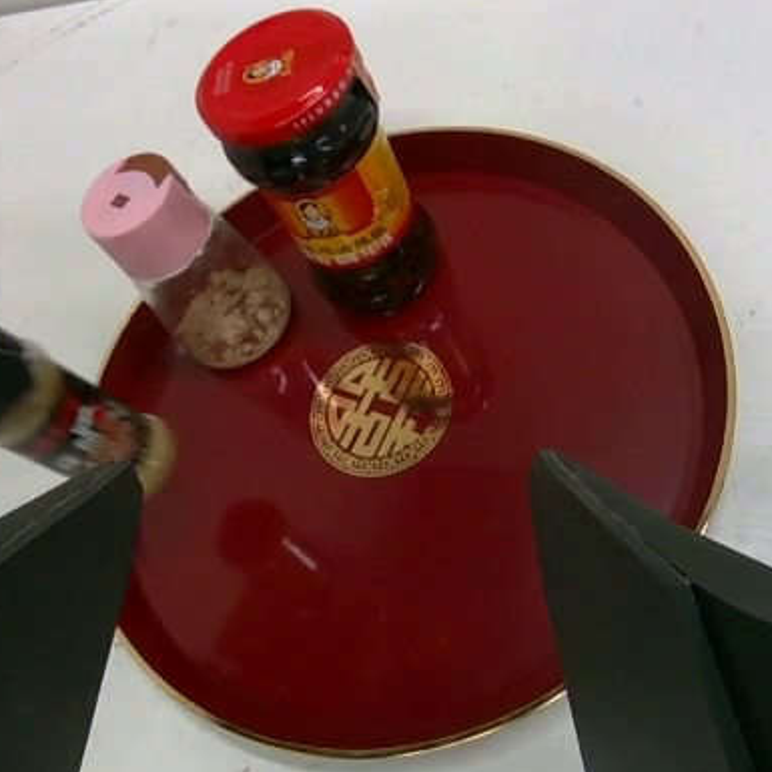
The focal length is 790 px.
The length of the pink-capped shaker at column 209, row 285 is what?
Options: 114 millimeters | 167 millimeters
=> 114 millimeters
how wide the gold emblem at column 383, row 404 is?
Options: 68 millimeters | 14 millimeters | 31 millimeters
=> 68 millimeters
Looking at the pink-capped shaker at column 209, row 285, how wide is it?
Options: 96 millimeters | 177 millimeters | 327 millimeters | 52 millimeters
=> 52 millimeters
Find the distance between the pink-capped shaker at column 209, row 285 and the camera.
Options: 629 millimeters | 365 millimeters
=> 365 millimeters
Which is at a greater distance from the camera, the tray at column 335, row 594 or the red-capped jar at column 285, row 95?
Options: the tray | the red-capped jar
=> the tray
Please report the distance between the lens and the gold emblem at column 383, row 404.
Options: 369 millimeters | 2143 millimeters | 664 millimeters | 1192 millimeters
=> 369 millimeters
